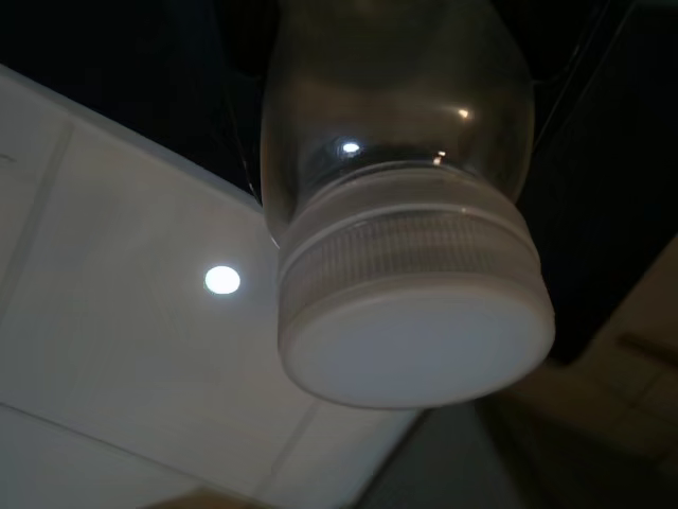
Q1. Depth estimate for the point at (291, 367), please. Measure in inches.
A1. Depth: 2.6 inches.

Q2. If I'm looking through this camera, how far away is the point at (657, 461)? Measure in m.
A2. That's 0.833 meters.

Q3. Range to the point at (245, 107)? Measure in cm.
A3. Around 7.0 centimeters.

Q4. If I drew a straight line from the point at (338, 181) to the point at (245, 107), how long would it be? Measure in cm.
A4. About 2.2 centimeters.

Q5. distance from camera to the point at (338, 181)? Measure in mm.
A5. Approximately 63 millimeters.

